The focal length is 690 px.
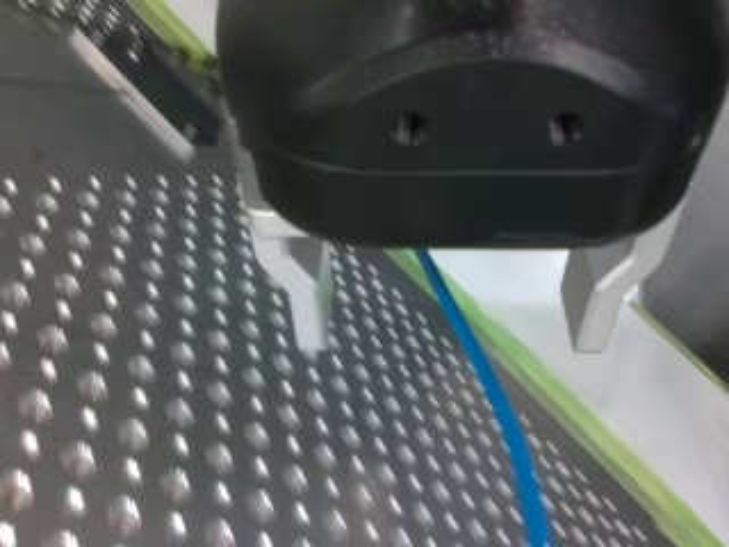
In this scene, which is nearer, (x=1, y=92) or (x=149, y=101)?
(x=1, y=92)

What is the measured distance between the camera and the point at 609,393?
1.594 ft

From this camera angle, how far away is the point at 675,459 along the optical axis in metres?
0.47

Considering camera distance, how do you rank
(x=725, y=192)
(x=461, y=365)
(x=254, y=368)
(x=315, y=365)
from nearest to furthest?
(x=254, y=368) < (x=315, y=365) < (x=461, y=365) < (x=725, y=192)

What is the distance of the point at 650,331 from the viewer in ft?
2.27

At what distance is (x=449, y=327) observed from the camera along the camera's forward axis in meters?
0.41

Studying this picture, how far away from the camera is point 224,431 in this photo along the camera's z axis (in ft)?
0.77

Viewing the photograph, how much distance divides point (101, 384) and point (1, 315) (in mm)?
36

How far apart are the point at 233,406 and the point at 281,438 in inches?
0.81

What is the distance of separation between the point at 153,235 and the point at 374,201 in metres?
0.23

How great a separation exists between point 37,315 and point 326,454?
0.358 ft

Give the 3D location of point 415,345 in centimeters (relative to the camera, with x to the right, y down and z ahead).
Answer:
(2.7, 3.8, 36.5)

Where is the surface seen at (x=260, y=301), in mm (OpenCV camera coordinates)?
(-46, 13, 308)

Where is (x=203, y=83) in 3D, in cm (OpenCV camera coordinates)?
(-10.4, -12.4, 46.1)

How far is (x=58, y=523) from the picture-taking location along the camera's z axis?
17.8cm

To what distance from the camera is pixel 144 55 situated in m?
0.43

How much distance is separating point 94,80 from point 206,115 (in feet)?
0.22

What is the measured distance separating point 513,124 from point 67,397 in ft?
0.57

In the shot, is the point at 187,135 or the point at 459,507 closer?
the point at 459,507

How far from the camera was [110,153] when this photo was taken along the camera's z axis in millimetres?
328

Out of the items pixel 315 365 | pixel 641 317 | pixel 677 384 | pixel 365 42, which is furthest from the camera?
pixel 641 317

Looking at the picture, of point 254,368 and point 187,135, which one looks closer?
point 254,368

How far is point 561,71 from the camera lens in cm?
7.3
